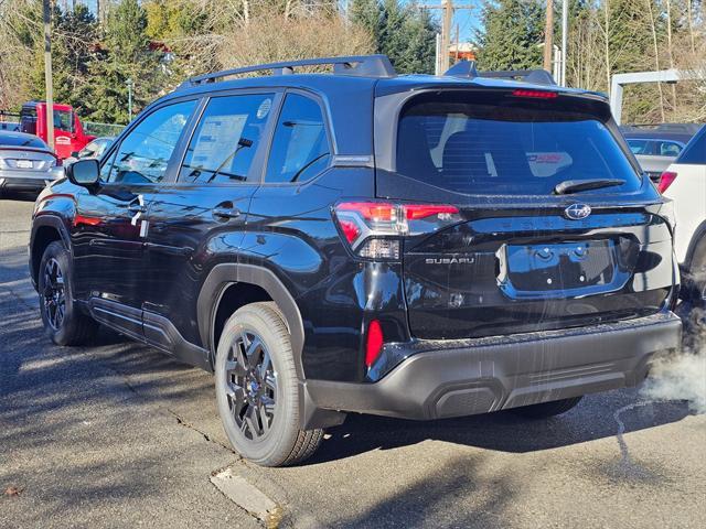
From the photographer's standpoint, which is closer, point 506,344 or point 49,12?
point 506,344

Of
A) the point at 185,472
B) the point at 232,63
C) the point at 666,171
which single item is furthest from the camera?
the point at 232,63

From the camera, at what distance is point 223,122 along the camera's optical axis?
4.79 metres

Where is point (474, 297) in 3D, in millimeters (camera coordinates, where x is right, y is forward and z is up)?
(506, 3652, -135)

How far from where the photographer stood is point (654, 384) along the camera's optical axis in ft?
19.1

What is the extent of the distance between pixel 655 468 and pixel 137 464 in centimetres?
255

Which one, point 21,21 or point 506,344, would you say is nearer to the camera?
point 506,344

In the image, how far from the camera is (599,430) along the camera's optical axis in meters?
4.94

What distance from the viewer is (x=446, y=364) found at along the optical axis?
3.52 m

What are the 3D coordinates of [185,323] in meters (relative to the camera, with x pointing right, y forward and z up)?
(-0.90, 4.73, -0.32)

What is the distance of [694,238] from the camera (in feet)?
22.0

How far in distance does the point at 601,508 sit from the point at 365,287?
1.47 m

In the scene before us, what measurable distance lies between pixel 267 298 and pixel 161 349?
1.13m

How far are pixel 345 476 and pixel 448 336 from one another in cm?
100

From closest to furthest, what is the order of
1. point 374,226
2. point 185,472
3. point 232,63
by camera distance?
1. point 374,226
2. point 185,472
3. point 232,63

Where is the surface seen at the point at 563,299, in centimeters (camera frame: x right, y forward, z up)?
(93, 388, -15)

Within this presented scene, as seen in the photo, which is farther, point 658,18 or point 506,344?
point 658,18

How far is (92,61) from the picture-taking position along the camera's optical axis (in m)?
50.5

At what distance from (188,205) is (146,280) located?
0.68 metres

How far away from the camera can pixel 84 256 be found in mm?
5879

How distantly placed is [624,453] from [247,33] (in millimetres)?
33161

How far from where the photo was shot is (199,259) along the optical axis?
452cm

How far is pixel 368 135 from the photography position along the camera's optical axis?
148 inches
